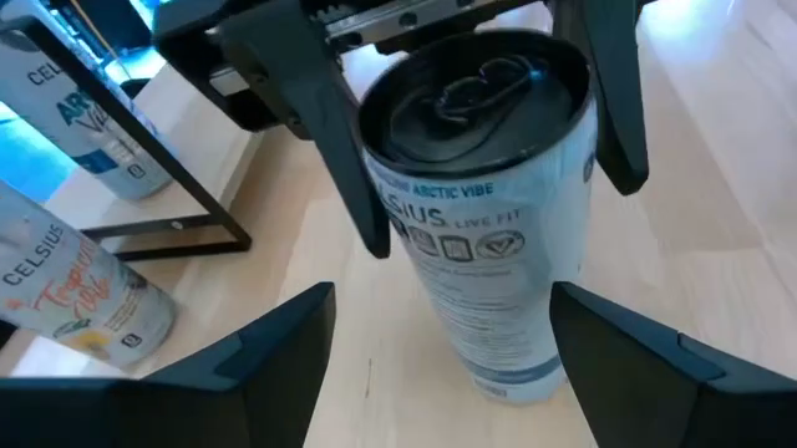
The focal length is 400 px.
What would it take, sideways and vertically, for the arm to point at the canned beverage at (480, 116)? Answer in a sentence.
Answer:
It needs 0.8 cm to the right and 4.8 cm up.
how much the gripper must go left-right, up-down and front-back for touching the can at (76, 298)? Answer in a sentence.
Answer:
Travel 19.2 cm to the left, 5.7 cm down and 9.8 cm forward.
